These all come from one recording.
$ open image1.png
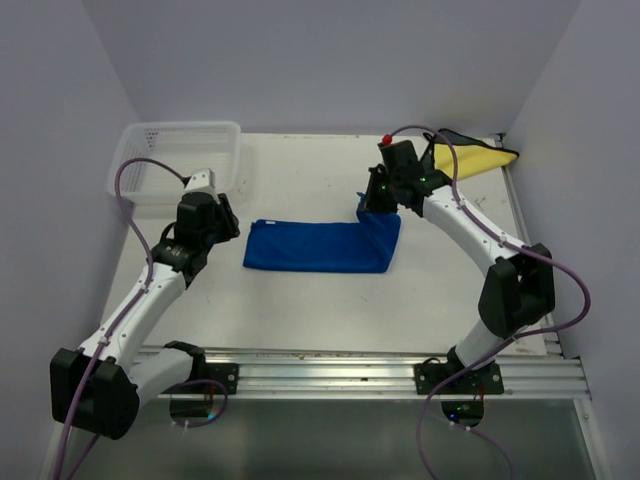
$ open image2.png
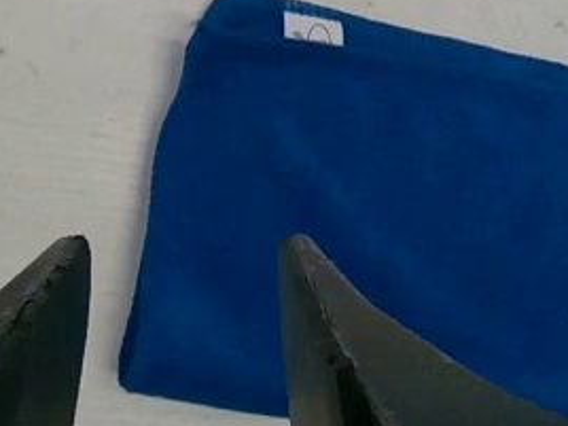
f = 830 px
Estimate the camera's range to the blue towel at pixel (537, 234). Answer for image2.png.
34.6 centimeters.
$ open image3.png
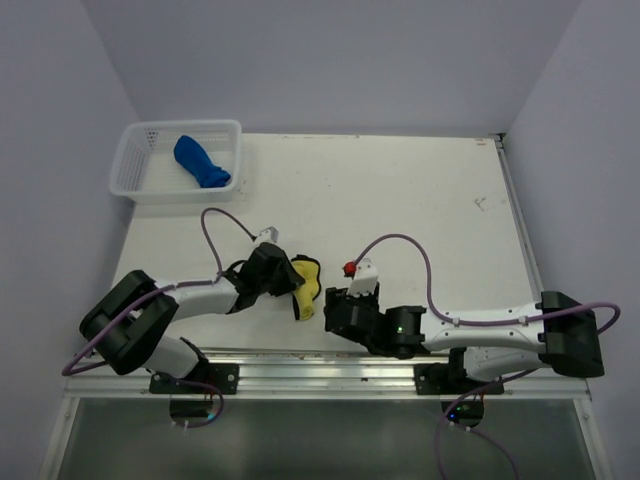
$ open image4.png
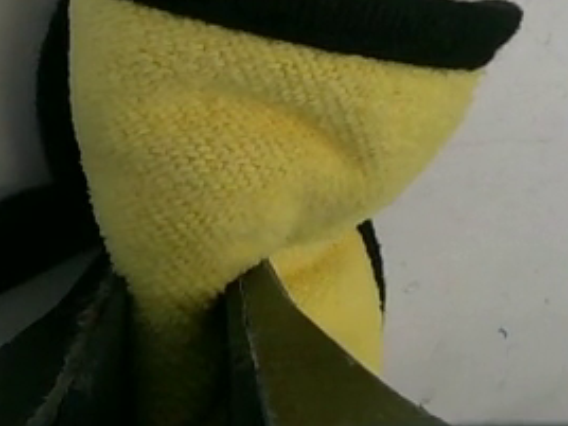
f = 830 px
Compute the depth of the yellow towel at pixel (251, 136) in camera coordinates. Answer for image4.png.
10.9 centimeters.
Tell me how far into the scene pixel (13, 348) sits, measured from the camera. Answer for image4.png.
9.4 centimeters.
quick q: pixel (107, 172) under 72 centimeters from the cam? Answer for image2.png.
Yes.
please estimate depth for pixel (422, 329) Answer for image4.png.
21.7 centimeters.
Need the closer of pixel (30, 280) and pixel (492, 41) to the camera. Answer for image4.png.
Pixel (492, 41).
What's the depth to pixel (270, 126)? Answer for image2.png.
31.4 centimeters.
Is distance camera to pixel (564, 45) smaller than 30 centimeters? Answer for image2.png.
No.
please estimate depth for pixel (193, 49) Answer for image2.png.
30.6 centimeters.
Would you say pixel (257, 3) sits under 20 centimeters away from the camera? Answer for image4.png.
Yes.
